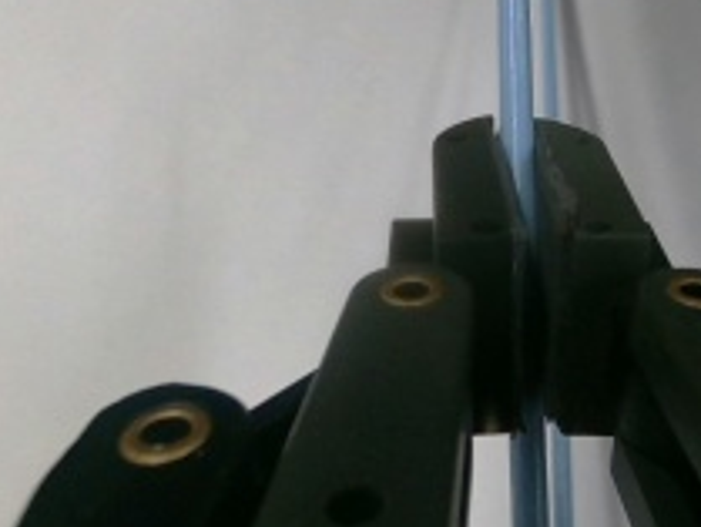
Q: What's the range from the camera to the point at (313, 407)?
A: Depth: 6.6 cm.
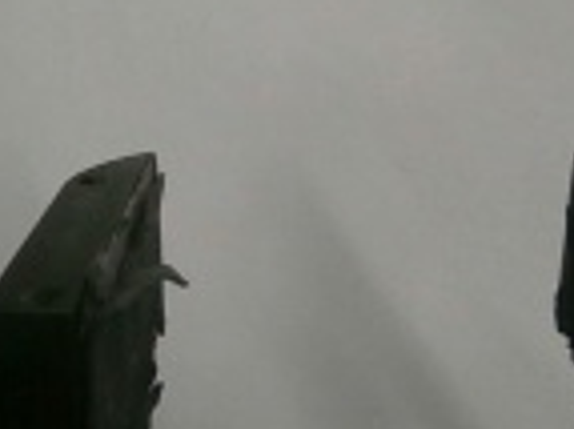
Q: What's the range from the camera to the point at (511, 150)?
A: Depth: 16.6 cm.
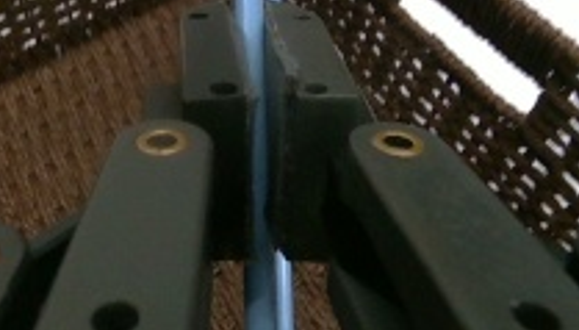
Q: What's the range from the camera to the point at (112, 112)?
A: Depth: 32.8 cm.
